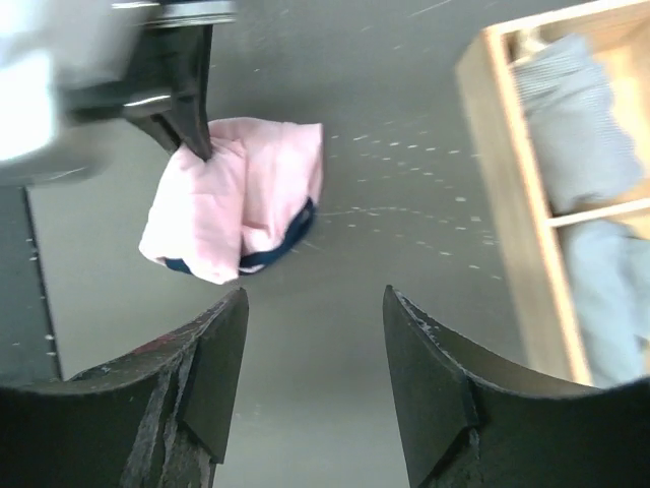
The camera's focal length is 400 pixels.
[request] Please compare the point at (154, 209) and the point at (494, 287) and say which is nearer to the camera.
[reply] Pretty sure it's the point at (154, 209).
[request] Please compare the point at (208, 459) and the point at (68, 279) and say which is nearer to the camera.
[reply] Pretty sure it's the point at (208, 459).
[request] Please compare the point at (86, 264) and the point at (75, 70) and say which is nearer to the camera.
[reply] Pretty sure it's the point at (75, 70).
